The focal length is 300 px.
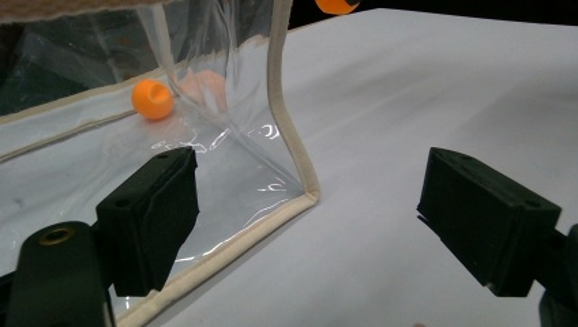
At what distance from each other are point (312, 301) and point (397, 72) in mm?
311

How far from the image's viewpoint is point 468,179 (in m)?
0.08

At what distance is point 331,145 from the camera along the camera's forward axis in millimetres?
253

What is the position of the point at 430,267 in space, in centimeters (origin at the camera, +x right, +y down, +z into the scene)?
(7.5, 5.5, 15.7)

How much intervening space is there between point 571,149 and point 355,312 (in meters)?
0.22

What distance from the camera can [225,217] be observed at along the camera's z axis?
196mm

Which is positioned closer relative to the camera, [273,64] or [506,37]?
[273,64]

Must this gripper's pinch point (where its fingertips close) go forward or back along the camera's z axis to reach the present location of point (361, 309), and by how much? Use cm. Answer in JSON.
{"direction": "forward", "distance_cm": 2.8}

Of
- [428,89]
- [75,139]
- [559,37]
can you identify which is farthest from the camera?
[559,37]

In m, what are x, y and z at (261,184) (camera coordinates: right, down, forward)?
(-0.021, 0.015, 0.219)

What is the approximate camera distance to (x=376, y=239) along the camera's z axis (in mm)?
174

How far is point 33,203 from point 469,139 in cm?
34.8

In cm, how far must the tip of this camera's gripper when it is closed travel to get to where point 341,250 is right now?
7.3

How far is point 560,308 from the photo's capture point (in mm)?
63

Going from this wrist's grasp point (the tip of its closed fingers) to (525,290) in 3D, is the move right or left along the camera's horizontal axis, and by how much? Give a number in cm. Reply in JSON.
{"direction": "right", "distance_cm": 4.8}

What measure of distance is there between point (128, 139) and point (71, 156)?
0.05m

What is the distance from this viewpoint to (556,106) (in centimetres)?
27.8

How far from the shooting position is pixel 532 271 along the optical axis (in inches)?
2.73

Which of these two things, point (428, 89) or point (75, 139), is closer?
point (75, 139)

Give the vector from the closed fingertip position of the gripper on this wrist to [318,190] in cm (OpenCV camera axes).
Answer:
(1.0, 1.1, 8.9)

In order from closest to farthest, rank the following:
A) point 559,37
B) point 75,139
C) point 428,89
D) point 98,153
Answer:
point 98,153, point 75,139, point 428,89, point 559,37

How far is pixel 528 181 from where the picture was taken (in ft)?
0.66

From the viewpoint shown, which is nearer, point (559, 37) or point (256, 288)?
point (256, 288)

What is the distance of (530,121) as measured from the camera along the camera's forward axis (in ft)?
0.85

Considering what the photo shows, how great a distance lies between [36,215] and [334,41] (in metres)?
0.45

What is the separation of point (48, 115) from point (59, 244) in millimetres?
375

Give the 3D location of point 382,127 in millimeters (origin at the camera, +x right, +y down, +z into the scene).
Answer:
(85, -33, 270)
